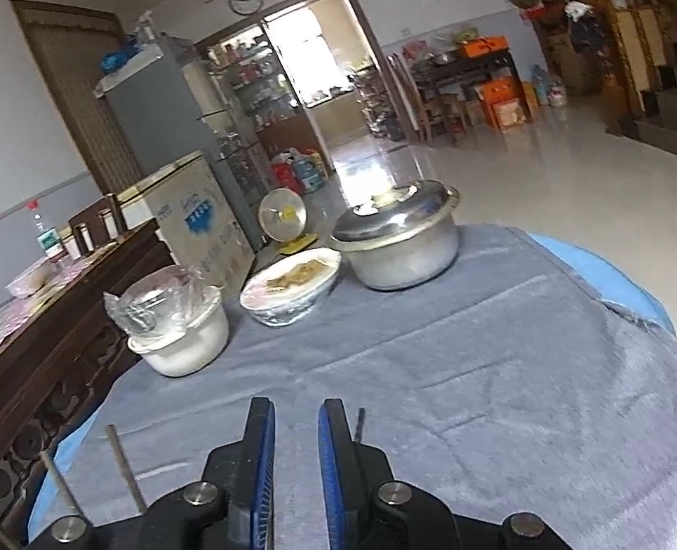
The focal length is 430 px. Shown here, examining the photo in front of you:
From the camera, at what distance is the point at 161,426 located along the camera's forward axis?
0.553 m

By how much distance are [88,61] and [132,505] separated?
3425 mm

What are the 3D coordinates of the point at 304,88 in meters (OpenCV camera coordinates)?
(-0.350, -2.190, 4.708)

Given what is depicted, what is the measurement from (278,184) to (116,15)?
2.467 meters

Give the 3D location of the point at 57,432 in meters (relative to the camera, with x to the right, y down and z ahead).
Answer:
(-0.477, 0.268, 0.587)

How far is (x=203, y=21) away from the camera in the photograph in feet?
13.228

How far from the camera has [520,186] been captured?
2.414 m

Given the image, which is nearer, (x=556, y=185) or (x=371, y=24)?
(x=556, y=185)

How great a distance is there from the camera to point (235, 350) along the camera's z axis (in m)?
0.680

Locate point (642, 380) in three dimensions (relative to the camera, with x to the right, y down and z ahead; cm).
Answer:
(28.7, 9.2, 32.1)

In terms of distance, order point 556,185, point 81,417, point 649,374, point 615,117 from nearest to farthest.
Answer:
point 649,374
point 81,417
point 556,185
point 615,117

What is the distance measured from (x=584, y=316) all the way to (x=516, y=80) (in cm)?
400.9

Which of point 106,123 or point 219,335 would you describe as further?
point 106,123

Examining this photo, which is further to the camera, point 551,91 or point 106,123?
point 551,91

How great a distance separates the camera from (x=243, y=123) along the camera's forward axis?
3.922 metres

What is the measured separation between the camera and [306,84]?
4.691 metres

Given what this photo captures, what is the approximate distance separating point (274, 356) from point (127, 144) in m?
2.926

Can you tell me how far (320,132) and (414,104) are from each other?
125.5 cm

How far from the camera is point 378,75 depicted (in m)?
4.579

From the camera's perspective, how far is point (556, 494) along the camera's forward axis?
273 millimetres

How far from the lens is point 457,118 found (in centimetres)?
421.5

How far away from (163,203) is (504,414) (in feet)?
6.288

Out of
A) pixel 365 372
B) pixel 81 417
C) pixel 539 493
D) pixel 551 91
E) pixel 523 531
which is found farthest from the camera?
pixel 551 91
